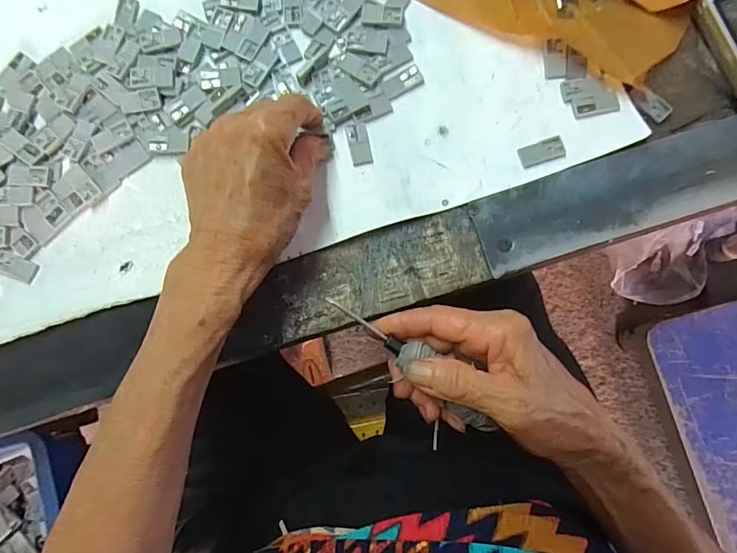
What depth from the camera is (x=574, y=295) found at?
959mm

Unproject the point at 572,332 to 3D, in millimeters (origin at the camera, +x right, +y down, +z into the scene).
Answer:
(418, 115, 944)

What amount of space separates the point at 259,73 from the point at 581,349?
852 mm

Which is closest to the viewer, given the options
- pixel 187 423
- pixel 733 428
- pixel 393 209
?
pixel 187 423

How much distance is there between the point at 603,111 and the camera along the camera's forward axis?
0.988 feet

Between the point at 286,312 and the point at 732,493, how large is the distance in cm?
87.7

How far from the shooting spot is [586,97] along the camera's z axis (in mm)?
304

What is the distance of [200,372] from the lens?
23.1 centimetres

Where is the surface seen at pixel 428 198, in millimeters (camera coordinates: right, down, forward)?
(39, -51, 300)

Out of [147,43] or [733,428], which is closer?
[147,43]

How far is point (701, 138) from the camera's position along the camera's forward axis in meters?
0.297

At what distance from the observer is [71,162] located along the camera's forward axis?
1.017ft

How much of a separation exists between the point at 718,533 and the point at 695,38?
0.819 metres

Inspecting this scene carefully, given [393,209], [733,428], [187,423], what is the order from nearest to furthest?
[187,423], [393,209], [733,428]

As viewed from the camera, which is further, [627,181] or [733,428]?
[733,428]

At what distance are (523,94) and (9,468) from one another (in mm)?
555

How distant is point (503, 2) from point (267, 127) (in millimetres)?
202

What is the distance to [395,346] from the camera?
261 millimetres

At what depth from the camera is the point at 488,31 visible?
12.45 inches

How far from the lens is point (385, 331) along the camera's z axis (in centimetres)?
26.4

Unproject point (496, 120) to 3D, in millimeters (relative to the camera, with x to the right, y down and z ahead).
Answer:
(86, -105, 309)

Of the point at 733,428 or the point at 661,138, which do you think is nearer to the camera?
the point at 661,138

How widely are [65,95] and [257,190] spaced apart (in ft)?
0.641
